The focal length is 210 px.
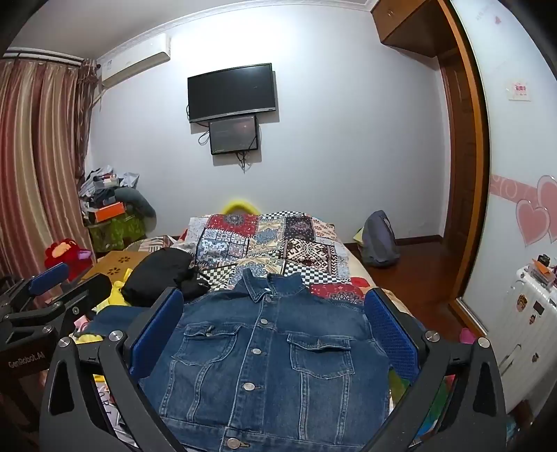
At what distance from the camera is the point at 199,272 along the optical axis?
763mm

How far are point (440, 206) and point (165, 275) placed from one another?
2.404 metres

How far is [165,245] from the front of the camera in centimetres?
124.7

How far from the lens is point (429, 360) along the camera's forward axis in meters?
0.048

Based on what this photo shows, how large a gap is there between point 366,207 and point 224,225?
1.317 metres

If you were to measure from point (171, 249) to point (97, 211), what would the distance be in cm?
116.0

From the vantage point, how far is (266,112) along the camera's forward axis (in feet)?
4.997

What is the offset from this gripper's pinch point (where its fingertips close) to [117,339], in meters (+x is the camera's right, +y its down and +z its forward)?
(-0.060, 0.005, -0.071)

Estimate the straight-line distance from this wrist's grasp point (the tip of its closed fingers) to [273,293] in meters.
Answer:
0.447

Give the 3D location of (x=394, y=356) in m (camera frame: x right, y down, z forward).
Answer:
(0.053, 0.055, 0.070)

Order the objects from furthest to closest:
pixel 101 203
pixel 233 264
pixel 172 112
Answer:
pixel 172 112 > pixel 101 203 > pixel 233 264

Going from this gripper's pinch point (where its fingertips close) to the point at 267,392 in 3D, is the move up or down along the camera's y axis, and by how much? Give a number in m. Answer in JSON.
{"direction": "down", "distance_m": 0.188}

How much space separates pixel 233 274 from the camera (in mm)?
700

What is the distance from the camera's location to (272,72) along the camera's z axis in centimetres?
134.1

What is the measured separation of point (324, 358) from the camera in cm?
33.9

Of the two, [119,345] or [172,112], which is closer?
[119,345]

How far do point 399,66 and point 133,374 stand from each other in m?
2.349

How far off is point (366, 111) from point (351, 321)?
5.589ft

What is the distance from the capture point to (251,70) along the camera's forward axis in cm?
133.3

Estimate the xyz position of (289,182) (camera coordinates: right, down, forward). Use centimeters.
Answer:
(14.6, -39.4, 172.3)

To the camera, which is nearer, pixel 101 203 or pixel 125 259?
pixel 125 259

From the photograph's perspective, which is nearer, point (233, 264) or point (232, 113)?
point (233, 264)

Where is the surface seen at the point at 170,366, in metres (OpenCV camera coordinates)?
(-0.176, 0.237, 0.287)

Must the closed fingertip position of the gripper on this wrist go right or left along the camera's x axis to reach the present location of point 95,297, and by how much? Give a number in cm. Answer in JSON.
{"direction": "left", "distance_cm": 11.1}

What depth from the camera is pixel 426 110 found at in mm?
1409

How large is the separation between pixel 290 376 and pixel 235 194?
5.327ft

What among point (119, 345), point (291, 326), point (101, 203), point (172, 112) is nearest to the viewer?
point (119, 345)
